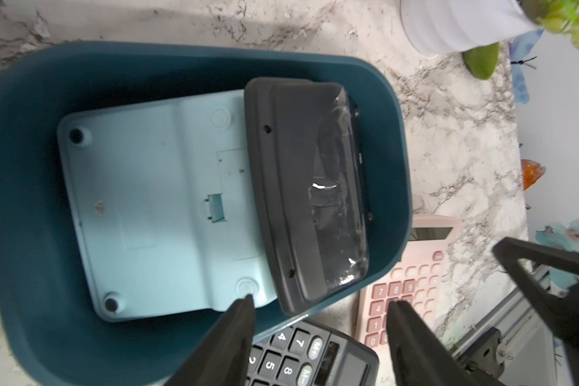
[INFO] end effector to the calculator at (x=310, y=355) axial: 0.07 m
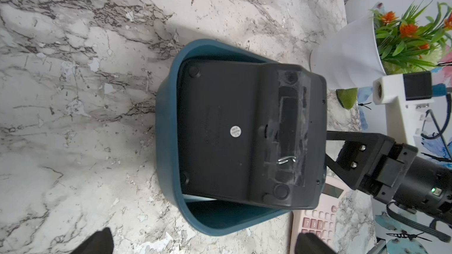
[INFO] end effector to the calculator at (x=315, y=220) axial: 0.17 m
